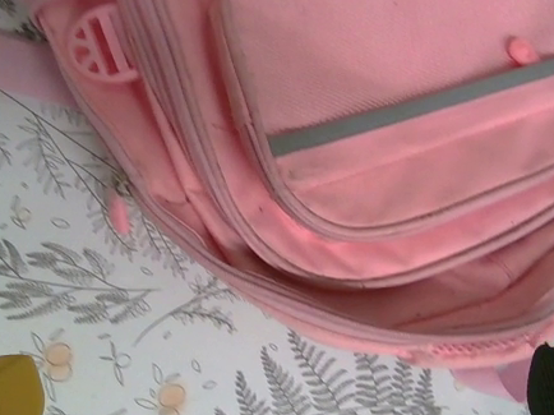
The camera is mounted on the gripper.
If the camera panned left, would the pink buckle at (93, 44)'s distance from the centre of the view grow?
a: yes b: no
b
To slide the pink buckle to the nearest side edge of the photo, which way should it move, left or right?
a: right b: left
b
